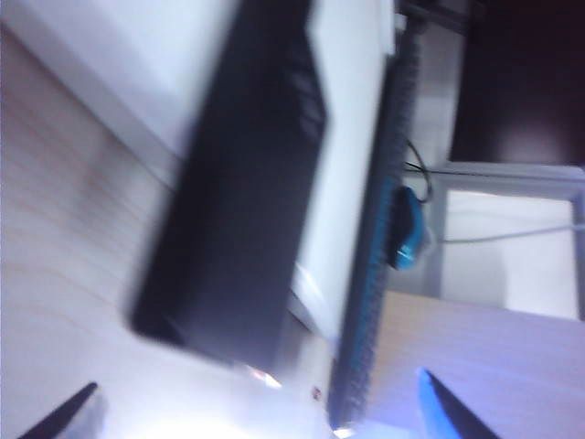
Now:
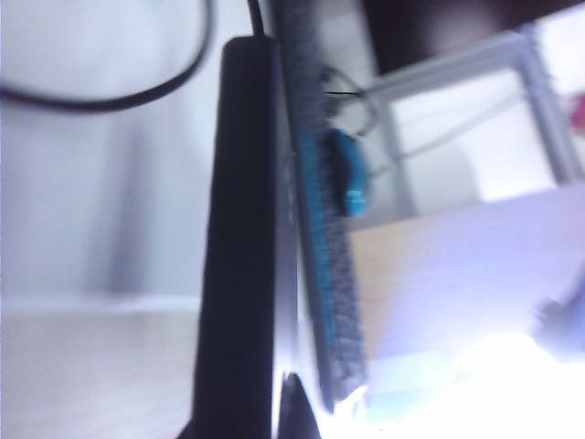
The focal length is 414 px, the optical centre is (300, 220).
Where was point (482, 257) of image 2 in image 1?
[493, 359]
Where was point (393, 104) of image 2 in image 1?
[449, 191]
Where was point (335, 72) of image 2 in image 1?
[411, 146]
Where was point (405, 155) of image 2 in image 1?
[446, 241]
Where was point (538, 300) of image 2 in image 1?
[535, 419]
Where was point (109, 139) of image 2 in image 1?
hidden
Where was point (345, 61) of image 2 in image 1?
[422, 140]
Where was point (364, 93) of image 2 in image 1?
[426, 172]
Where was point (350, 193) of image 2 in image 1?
[404, 247]
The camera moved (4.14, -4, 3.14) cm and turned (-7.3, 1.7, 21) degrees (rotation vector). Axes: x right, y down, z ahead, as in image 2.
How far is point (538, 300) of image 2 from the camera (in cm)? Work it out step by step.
Same point in image 1: (535, 419)
Lens distortion: small
Corrected for the turn = (535, 419) rotated by (7.3, -1.7, -21) degrees = (554, 268)
Parallax in y = 268 − 300 = -32 px
Pixels from centre = 268 − 220 = 48 px
Depth = (focal length × move down − pixels from centre × move ahead) / parallax = (414 × (-4) − 48 × 3.14) / (-32) = (-1656 − 150.72) / (-32) = -1806.72 / (-32) = 56.5 cm
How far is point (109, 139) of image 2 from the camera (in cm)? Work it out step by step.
Same point in image 1: hidden, so can't triangulate
Depth by eye ≈ 14.7 cm
